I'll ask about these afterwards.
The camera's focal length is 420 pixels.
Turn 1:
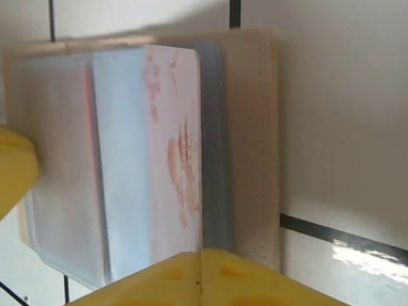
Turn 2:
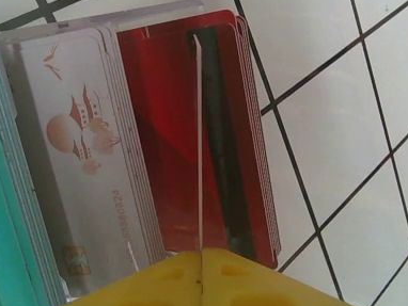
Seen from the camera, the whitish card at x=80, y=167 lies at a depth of 135 millimeters.
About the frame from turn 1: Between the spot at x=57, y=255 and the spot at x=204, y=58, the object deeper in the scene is the spot at x=57, y=255.
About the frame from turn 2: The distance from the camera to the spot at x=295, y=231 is 281 millimeters.
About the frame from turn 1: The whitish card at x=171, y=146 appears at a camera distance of 121 millimeters.
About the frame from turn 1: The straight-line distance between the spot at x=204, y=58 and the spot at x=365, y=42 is 45 millimeters.
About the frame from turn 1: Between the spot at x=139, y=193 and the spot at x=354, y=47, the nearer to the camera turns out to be the spot at x=354, y=47.
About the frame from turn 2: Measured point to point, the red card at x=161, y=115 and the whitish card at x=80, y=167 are 35 millimeters apart.
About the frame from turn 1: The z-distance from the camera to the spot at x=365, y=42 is 96 millimeters.
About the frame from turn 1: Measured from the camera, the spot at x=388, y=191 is 100 millimeters away.
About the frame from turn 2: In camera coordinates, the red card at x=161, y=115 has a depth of 152 millimeters.
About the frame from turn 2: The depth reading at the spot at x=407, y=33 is 334 millimeters.
